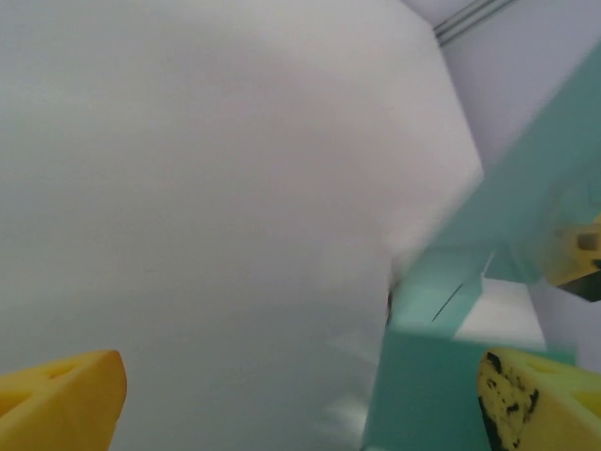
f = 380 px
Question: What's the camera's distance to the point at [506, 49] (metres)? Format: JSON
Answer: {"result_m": 0.702}

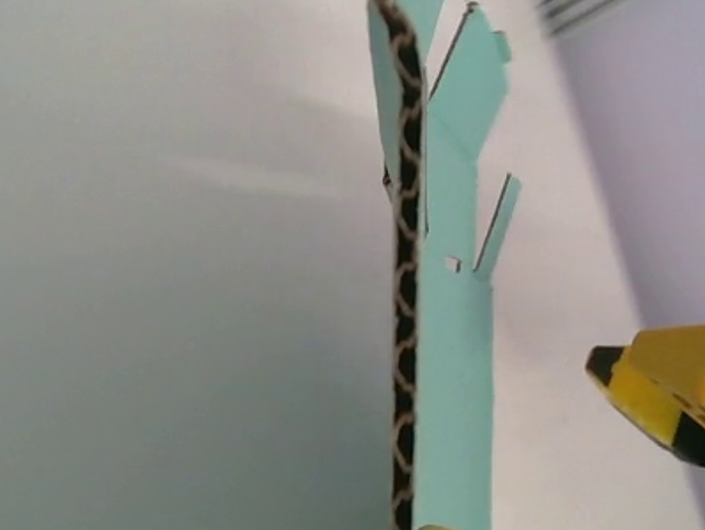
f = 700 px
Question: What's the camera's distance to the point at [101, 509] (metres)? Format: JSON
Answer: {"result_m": 0.217}

